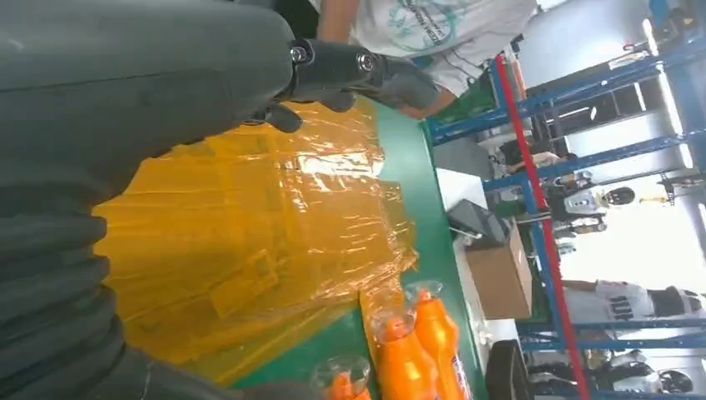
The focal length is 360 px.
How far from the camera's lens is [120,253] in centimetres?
23.2

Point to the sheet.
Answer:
(251, 226)

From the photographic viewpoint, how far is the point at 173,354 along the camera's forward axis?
24.7cm
